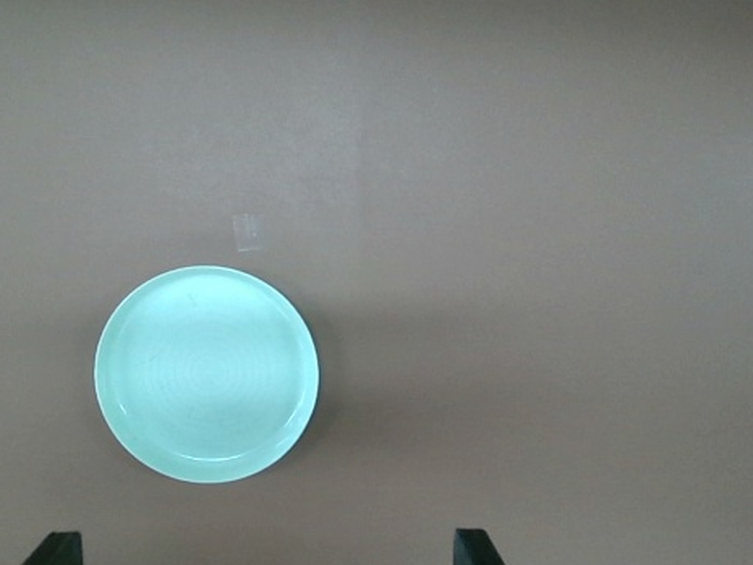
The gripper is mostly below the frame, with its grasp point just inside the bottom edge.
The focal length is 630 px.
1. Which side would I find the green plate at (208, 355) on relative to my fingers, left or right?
Left.
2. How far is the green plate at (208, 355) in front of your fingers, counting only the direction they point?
Approximately 36.8 cm.
